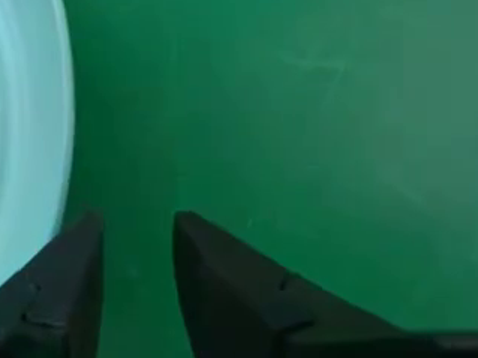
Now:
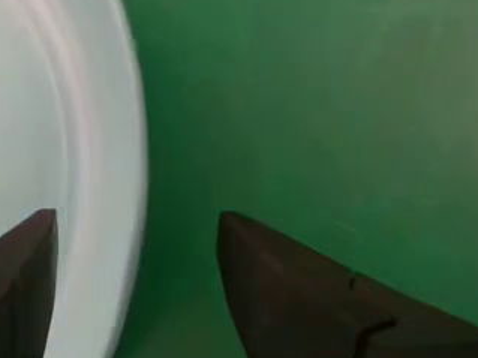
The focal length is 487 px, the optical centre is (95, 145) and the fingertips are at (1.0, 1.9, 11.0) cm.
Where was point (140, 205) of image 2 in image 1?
[61, 202]
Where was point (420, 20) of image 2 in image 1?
[323, 69]
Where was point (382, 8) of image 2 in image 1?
[295, 53]
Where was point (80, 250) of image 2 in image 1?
out of view
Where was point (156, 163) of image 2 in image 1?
[79, 160]
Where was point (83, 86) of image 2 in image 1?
[20, 81]
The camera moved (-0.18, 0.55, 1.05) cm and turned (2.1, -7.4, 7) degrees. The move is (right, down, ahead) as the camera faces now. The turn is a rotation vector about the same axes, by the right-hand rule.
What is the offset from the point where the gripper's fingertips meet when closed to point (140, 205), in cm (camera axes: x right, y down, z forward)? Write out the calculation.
Same point in image 1: (61, 202)
Lens distortion: small
Corrected for the turn = (61, 202) rotated by (-2.1, 7.4, -7) degrees = (132, 220)
Parallax in y = 220 - 205 = 15 px
Pixels from centre = 220 - 145 = 75 px
Depth = (focal length * move down - pixels from centre * move ahead) / parallax = (487 * 0.55 - 75 * 1.05) / 15 = (267.85 - 78.75) / 15 = 189.1 / 15 = 12.6 cm
Right of the camera = (x - centre x) * depth / focal length = (140 - 95) * 12.6 / 487 = 1.2 cm
Down from the camera = (y - centre y) * depth / focal length = (205 - 145) * 12.6 / 487 = 1.6 cm
From the fingertips = (right, down, depth) - fingertips = (1.2, 1.6, 12.6) - (1.0, 1.9, 11.0) = (0.2, -0.3, 1.6) cm
Would the fingertips close on that exact spot? no
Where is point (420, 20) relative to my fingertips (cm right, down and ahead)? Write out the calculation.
Same point in image 1: (323, 69)
Lens distortion: small, but there's too little parallax to triangulate reliably
Depth by eye ≈ 13.2 cm
Right of the camera = (x - centre x) * depth / focal length = (420 - 95) * 13.2 / 487 = 8.8 cm
Down from the camera = (y - centre y) * depth / focal length = (20 - 145) * 13.2 / 487 = -3.4 cm
From the fingertips = (right, down, depth) - fingertips = (8.8, -3.4, 13.2) - (1.0, 1.9, 11.0) = (7.8, -5.3, 2.2) cm
Would the fingertips close on that exact spot? no
